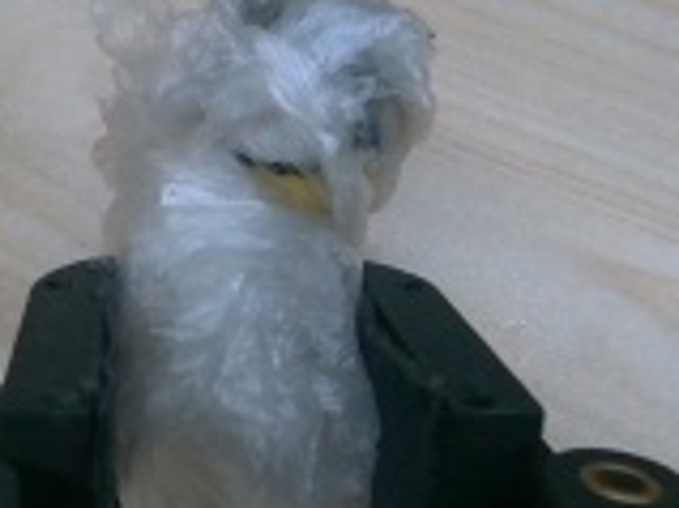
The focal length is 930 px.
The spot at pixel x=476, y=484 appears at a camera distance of 7.7 centimeters.
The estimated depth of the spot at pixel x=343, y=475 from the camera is 8.7 centimeters.
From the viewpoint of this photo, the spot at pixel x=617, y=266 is 14.7 centimeters away.
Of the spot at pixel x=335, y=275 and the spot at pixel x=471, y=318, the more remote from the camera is the spot at pixel x=471, y=318.
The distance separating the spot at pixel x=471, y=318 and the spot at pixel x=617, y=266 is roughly 2.3 centimeters.
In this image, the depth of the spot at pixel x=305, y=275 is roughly 9.3 centimeters.
